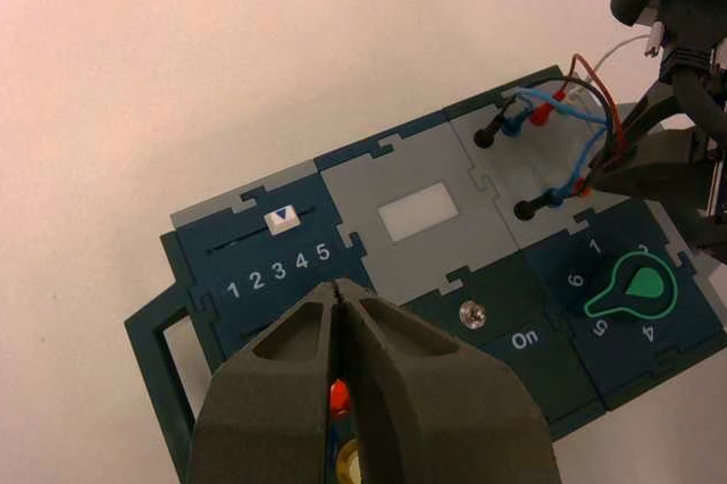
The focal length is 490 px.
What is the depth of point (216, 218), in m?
0.314
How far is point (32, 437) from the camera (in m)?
0.348
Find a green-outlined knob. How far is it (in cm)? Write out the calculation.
Position in the image: (640, 293)
Edge pixels: (629, 315), (632, 252)
Size in the image = sqrt((632 - 629)**2 + (315 - 252)**2) = 63 px
True size ~ 4.0 cm
Depth = focal length * true size / size in the image = 490 * 4.0 / 63 = 31.1 cm
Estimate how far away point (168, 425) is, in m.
0.278
